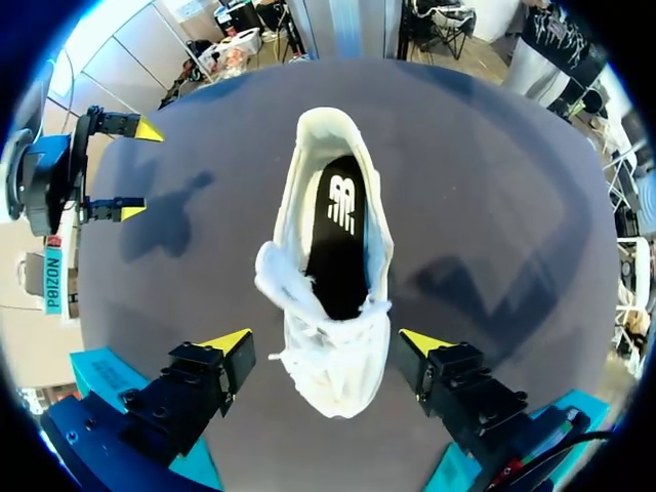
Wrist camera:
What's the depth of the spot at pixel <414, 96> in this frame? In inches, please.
10.1 in
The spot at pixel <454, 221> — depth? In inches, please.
9.0 in
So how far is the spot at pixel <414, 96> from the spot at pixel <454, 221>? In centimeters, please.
20.9 cm
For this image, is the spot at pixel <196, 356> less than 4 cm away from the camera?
No
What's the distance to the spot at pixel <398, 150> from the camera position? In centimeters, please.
24.9 cm
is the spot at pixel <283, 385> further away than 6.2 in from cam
Yes
